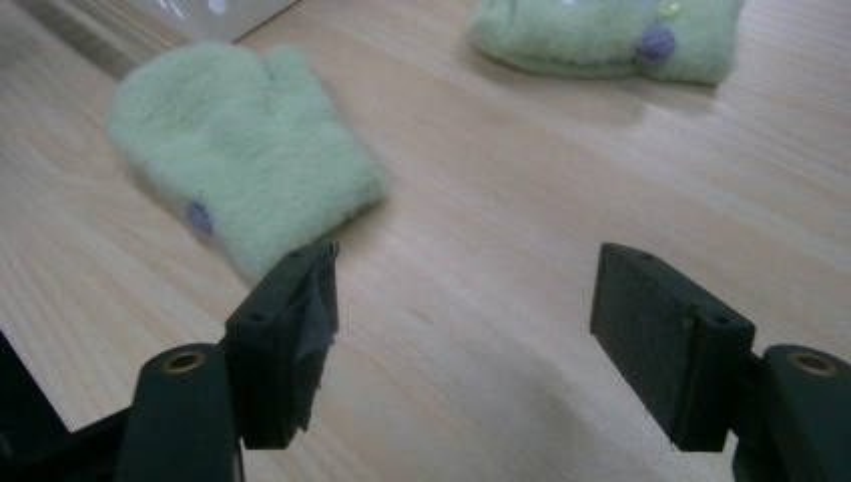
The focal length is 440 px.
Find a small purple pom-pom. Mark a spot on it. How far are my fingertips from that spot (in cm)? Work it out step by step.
Where the fingertips would meet: at (459, 266), depth ≈ 11.2 cm
Small purple pom-pom: at (657, 43), depth ≈ 17.4 cm
Ahead = object depth - fingertip depth = 17.4 - 11.2 = 6.2 cm
Right of the fingertips ≈ 8.4 cm
Down from the fingertips ≈ -8.6 cm
Straight-line distance = sqrt(ahead^2 + right^2 + down^2) = sqrt(6.2^2 + 8.4^2 + (-8.6)^2) = 13.5 cm
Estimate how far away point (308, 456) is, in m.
0.124
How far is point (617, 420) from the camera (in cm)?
12.2
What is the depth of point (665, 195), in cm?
15.9
